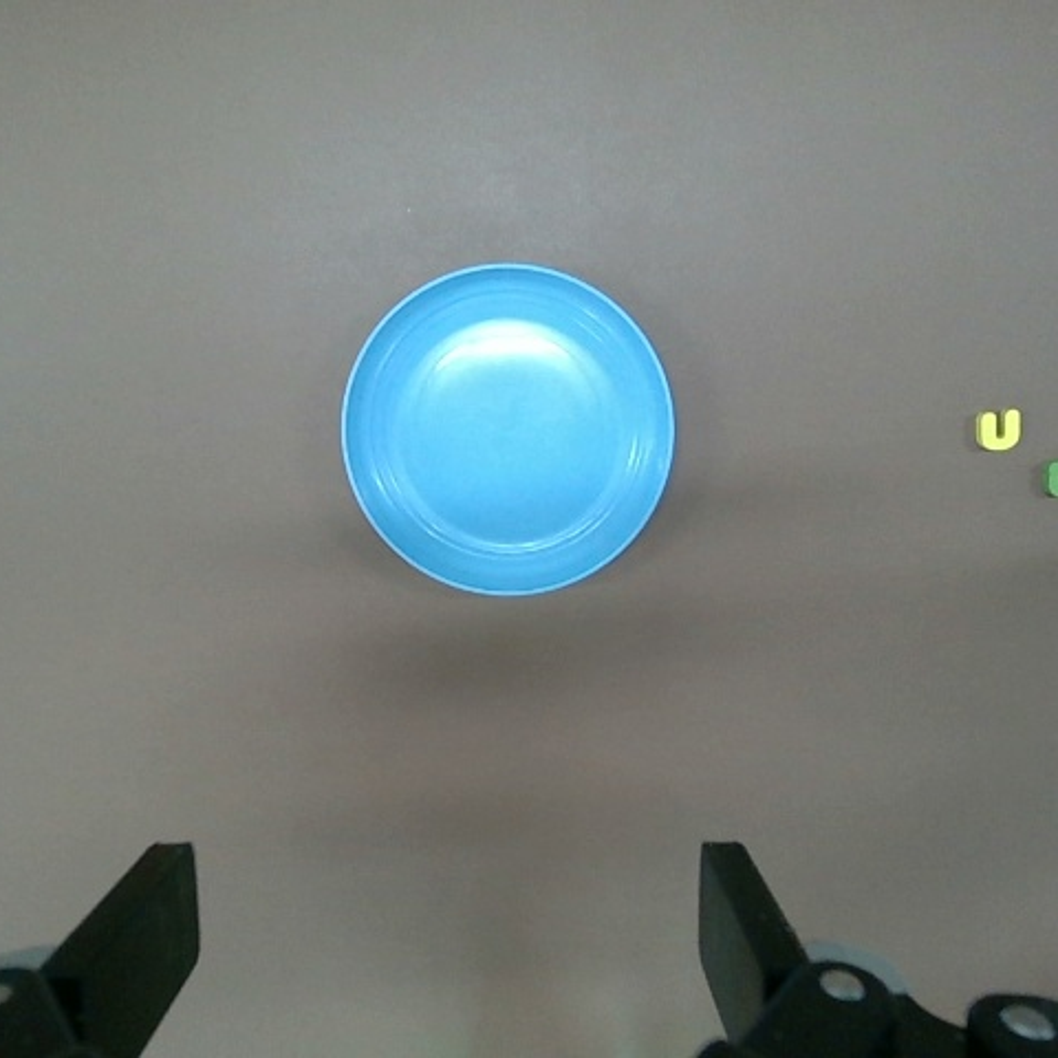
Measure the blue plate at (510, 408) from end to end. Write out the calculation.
Physical span ≈ 19.7 cm
Opposite edges: (342, 429), (673, 429)
Span in pixels = 673 − 342 = 331 px
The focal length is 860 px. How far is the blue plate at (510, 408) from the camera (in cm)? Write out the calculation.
Depth = focal length × physical span / span in pixels = 860 × 19.7 / 331 = 51.2 cm
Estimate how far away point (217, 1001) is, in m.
0.63
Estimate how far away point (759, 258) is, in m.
0.50
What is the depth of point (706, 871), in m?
0.16
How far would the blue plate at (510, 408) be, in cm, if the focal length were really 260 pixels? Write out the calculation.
Depth = focal length × physical span / span in pixels = 260 × 19.7 / 331 = 15.5 cm
